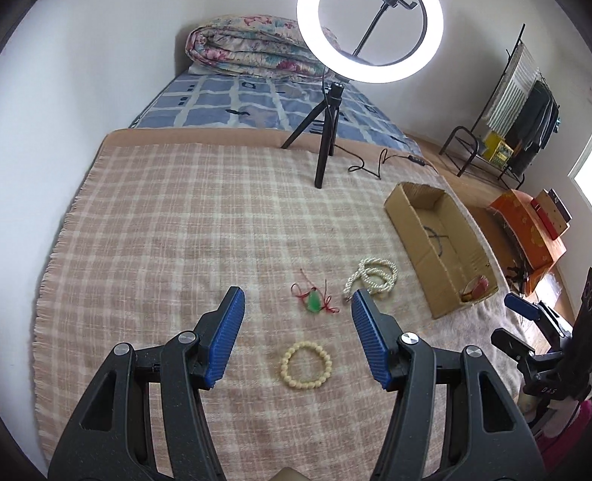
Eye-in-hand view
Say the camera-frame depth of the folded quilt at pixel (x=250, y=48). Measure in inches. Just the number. 29.8
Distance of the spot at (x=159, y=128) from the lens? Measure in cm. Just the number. 43.8
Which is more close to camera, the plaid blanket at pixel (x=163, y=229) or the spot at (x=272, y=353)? spot at (x=272, y=353)
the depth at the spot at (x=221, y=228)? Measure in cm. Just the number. 32.6
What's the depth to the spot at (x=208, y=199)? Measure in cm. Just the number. 35.4
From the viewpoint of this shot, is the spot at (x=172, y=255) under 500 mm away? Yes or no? yes
